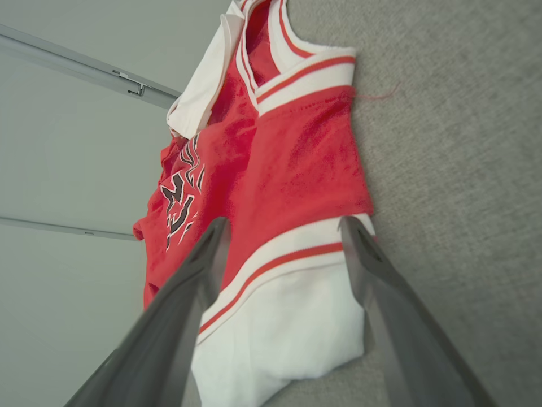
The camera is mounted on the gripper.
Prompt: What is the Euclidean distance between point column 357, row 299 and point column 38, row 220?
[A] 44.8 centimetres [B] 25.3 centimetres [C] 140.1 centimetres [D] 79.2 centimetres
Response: C

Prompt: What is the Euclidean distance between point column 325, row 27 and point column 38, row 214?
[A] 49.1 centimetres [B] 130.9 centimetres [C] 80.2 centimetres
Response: B

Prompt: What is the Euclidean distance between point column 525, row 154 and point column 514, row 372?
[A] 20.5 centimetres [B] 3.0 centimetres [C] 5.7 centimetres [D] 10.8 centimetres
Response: C

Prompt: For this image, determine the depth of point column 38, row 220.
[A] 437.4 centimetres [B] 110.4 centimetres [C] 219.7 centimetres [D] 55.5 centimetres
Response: B

